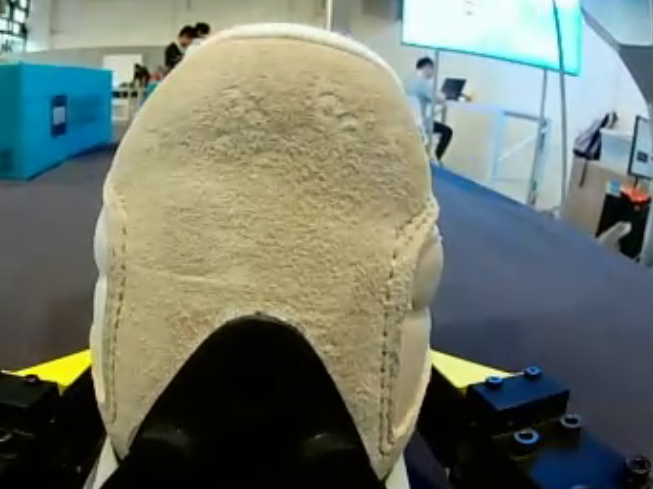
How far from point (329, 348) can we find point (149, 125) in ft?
0.133

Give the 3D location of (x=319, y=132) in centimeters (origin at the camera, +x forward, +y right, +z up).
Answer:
(5.1, -0.1, 1.4)

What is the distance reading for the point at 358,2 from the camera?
5.684 metres

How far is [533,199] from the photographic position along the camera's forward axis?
309.4 centimetres

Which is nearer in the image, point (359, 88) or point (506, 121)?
point (359, 88)

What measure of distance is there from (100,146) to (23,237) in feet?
1.381

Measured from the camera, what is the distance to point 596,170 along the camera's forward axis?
2.429 metres

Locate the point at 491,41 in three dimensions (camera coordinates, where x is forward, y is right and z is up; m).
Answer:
(1.784, 0.898, 1.011)

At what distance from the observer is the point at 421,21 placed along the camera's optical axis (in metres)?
1.818

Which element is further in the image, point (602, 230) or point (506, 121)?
point (506, 121)

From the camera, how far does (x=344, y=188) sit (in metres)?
0.053

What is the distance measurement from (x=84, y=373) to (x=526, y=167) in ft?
12.025

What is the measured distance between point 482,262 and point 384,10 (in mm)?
6500

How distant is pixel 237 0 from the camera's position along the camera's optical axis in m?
5.808

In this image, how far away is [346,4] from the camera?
5572 mm

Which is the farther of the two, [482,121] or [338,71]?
[482,121]

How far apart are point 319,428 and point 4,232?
1.012 feet

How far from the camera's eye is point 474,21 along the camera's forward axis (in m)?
1.769

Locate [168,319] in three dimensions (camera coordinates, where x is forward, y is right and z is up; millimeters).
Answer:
(51, -21, -11)

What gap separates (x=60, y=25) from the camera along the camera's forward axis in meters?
4.843

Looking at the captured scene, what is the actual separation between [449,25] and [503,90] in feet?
5.872

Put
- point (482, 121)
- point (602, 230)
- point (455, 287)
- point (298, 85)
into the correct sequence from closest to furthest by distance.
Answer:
point (298, 85)
point (455, 287)
point (602, 230)
point (482, 121)

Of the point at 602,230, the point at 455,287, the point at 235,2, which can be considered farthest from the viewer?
the point at 235,2
